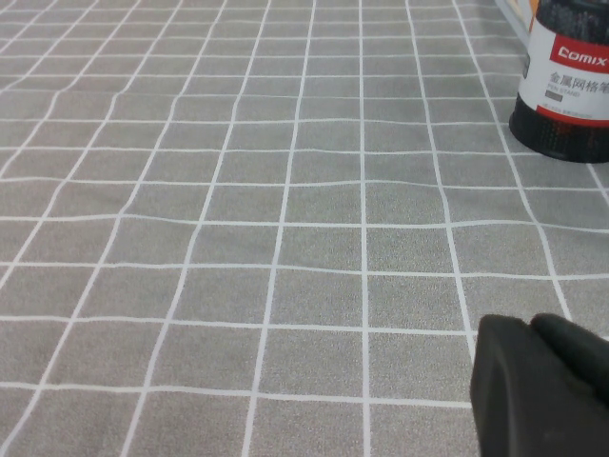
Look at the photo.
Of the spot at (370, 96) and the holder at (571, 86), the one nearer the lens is the holder at (571, 86).
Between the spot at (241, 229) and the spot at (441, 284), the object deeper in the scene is the spot at (241, 229).
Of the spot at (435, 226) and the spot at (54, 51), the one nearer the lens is the spot at (435, 226).
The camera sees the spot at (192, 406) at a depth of 9.7 inches.
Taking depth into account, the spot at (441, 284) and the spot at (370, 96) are 8.0 inches apart.
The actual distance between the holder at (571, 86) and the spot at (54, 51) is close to 18.2 inches.
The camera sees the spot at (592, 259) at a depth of 11.2 inches.
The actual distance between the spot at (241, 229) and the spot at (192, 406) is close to 4.5 inches.
